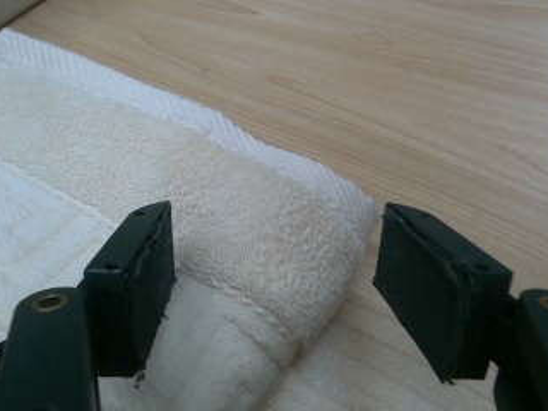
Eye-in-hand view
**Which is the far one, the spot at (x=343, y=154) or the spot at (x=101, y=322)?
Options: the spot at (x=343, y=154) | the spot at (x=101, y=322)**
the spot at (x=343, y=154)

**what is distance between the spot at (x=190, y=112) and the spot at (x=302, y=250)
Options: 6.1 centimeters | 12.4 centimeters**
6.1 centimeters

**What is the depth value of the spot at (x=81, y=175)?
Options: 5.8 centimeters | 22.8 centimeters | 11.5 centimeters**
11.5 centimeters

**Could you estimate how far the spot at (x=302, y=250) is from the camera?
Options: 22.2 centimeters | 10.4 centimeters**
10.4 centimeters

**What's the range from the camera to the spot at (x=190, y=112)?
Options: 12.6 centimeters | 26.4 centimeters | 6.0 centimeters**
12.6 centimeters

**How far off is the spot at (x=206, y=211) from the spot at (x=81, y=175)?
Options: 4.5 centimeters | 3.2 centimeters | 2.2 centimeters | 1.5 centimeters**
4.5 centimeters

